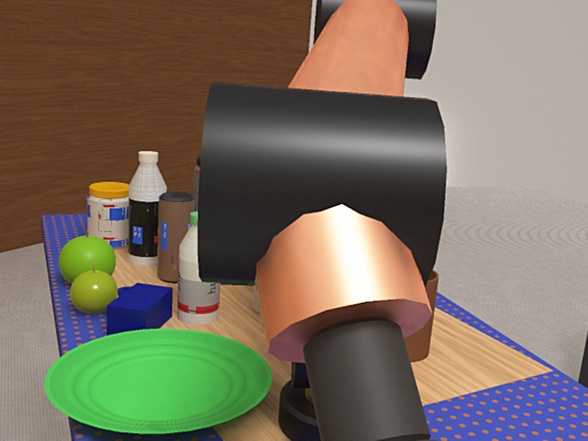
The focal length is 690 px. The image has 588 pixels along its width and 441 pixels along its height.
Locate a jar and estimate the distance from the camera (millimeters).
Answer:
(108, 213), 1186 millimeters

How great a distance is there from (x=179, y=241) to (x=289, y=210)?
0.797m

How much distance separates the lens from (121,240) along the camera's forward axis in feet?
3.960

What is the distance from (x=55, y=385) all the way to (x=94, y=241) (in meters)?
0.334

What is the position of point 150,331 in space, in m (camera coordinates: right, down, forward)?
(-0.174, 0.134, 0.847)

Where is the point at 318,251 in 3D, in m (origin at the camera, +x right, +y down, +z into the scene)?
(0.009, 0.012, 0.265)

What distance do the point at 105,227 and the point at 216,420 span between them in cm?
60.9

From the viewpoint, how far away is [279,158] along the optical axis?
0.271 m

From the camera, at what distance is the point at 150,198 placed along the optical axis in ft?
3.645

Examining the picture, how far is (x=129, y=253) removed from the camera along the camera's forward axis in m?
1.144

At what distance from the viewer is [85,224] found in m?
1.352

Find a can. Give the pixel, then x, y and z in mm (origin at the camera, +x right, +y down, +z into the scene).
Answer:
(172,232), at (-181, 18, 1045)

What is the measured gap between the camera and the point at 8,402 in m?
2.345

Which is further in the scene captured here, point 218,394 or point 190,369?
point 190,369

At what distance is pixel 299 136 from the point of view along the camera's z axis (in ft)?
0.906

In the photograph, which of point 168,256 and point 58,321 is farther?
point 168,256

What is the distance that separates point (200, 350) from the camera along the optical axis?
2.709 ft

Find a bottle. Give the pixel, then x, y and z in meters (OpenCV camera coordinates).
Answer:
(144, 211), at (-0.238, -0.015, 1.115)

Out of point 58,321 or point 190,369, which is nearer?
point 190,369

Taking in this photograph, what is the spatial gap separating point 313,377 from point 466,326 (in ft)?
2.478
